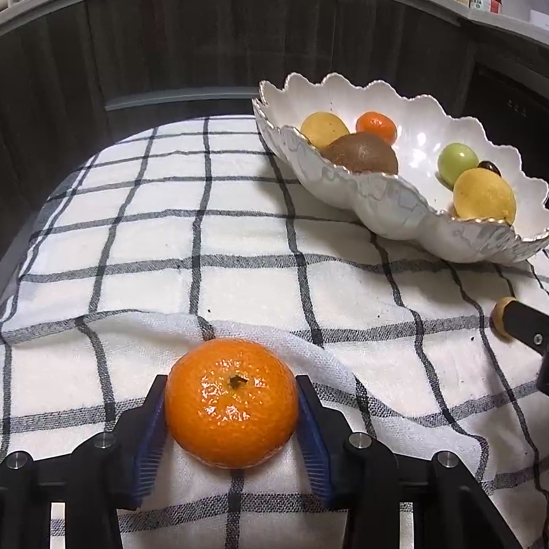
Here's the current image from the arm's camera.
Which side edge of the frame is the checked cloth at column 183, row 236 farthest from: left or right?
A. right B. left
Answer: A.
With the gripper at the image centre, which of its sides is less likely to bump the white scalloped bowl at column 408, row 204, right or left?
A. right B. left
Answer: B.
